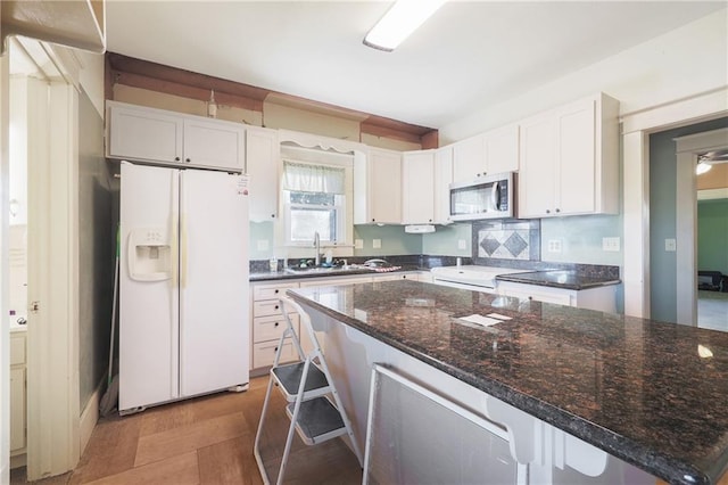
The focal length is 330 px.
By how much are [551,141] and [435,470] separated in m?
2.65

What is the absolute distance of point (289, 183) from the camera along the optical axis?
3.63m

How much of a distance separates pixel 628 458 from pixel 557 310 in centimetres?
96

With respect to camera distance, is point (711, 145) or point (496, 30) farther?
point (711, 145)

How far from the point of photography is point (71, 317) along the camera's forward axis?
5.78 ft

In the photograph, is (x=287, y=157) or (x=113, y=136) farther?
(x=287, y=157)

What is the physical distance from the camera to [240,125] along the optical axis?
9.91ft

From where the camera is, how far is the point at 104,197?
99.6 inches

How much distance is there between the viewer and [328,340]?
1.95 metres

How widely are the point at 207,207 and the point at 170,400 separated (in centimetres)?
141

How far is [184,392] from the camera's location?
2381mm

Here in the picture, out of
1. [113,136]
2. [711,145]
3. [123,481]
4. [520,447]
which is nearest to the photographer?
[520,447]

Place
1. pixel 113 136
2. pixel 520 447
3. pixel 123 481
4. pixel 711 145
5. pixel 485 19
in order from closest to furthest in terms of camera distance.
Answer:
pixel 520 447 → pixel 123 481 → pixel 485 19 → pixel 113 136 → pixel 711 145

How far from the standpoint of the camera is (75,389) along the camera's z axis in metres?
1.80

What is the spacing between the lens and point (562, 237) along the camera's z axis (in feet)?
9.78

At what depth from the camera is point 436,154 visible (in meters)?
3.90

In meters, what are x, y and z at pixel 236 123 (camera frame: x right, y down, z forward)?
(-1.17, -1.08, 2.99)

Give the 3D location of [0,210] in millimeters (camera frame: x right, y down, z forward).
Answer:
(-911, -81, 823)

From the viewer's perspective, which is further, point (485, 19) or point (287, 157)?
point (287, 157)

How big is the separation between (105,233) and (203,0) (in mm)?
1818

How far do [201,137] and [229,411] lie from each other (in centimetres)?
221

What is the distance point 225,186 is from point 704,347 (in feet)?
8.73

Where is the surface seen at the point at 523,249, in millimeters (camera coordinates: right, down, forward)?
(1610, 75, 3307)
